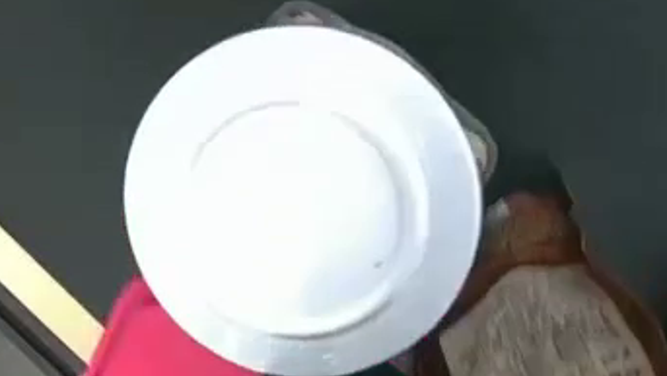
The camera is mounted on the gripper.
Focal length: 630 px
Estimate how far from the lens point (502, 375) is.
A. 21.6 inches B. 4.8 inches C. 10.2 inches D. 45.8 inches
B. 4.8 inches
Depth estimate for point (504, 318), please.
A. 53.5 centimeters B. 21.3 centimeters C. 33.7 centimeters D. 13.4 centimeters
D. 13.4 centimeters
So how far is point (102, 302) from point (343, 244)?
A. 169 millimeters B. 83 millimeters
A. 169 millimeters
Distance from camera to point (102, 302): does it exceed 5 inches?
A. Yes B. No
A. Yes
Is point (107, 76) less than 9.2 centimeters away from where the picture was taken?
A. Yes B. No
B. No
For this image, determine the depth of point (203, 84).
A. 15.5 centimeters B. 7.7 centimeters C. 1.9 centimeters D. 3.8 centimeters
B. 7.7 centimeters
